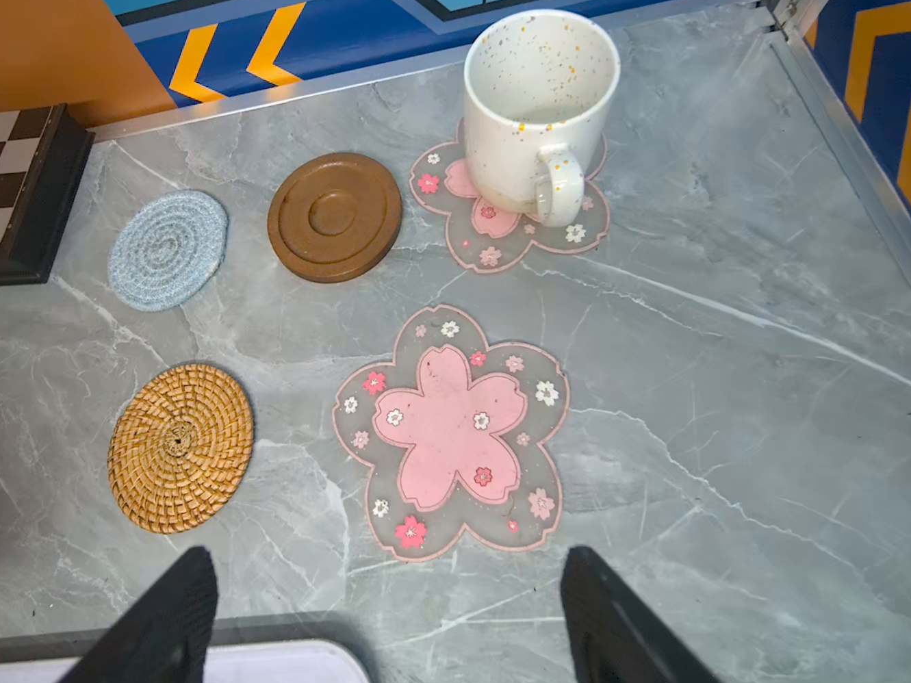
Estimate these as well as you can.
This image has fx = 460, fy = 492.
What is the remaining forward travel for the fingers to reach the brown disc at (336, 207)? 12.1 inches.
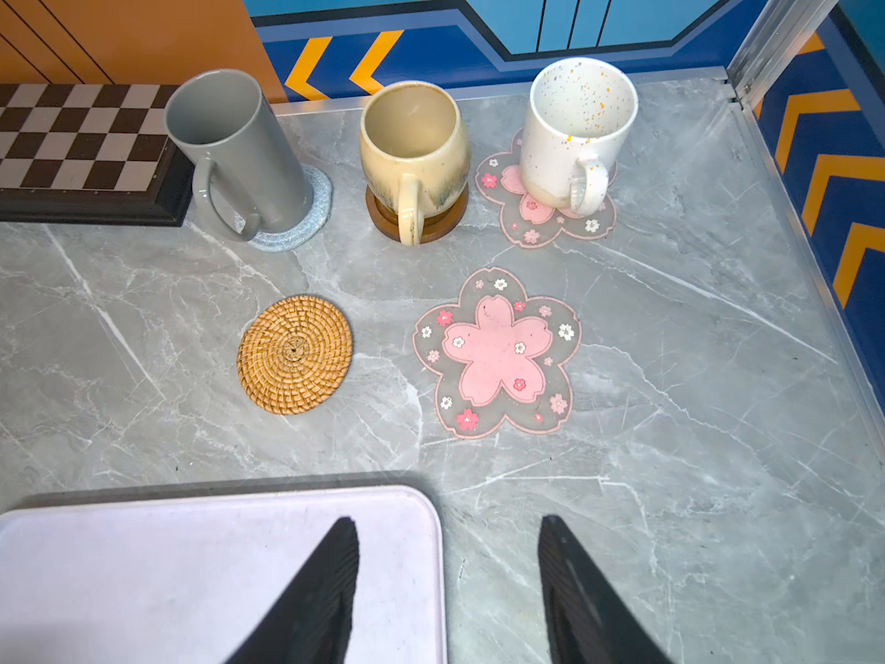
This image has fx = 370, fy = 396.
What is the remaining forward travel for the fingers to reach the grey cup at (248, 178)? 10.9 inches.
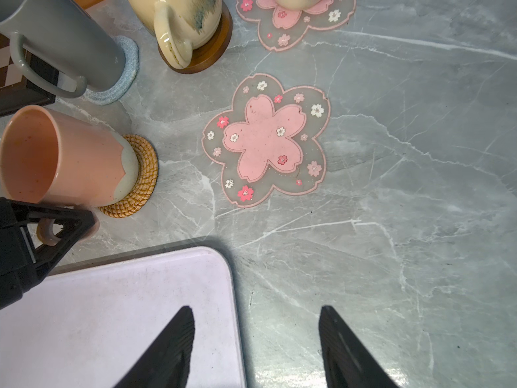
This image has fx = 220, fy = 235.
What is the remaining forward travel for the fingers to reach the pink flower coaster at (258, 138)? 7.8 inches.
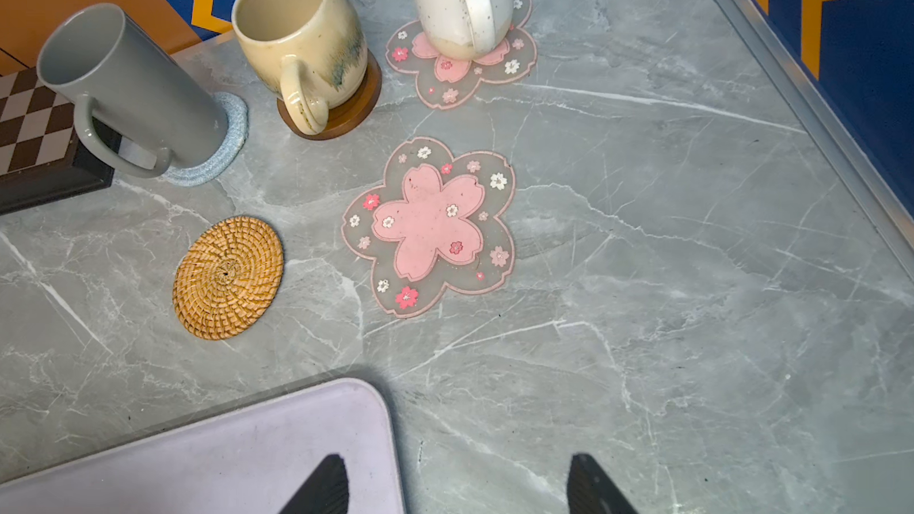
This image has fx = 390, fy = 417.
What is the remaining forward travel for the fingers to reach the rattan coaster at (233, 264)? 9.7 inches.
